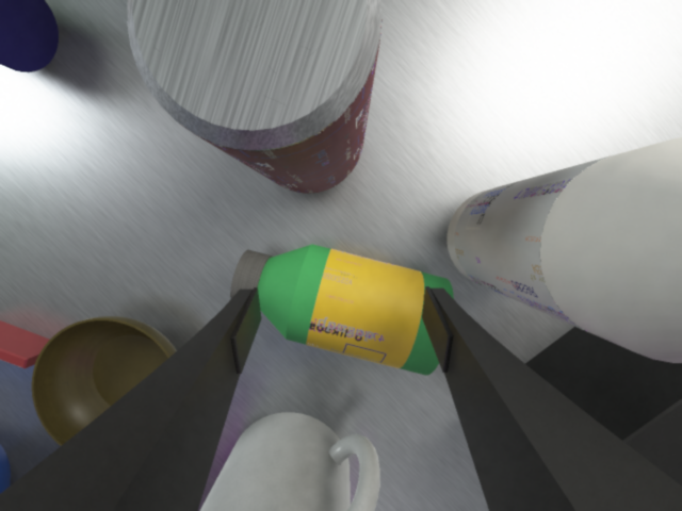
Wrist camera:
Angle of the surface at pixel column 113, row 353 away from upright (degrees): 90
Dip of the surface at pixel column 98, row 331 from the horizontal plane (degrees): 42
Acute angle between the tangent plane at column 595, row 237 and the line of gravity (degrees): 26
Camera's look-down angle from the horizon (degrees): 85
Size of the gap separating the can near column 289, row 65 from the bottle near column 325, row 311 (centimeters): 3.0
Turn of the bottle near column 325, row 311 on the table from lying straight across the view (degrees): 14
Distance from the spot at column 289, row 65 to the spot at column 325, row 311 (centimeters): 10.5
